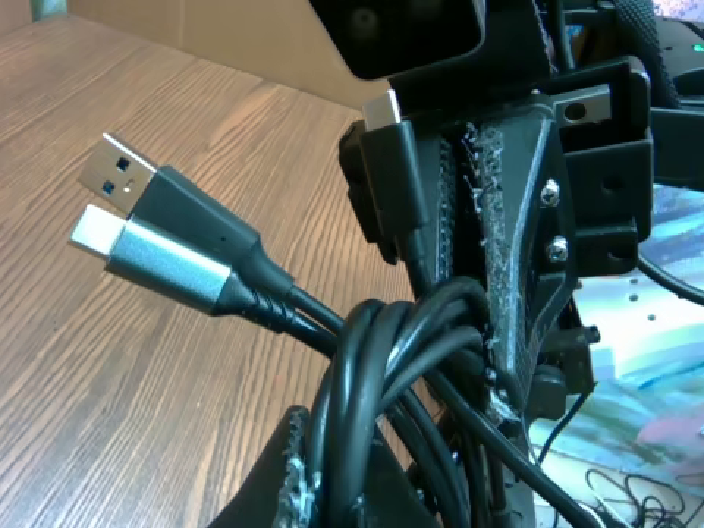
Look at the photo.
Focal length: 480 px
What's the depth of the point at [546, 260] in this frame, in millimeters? 139 mm.
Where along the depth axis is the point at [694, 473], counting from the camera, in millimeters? 1451 mm.
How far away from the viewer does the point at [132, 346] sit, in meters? 0.421 m.
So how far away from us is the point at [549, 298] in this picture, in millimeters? 136 mm.
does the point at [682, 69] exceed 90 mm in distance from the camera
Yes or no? Yes.
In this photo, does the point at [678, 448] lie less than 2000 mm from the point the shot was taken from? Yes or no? Yes.
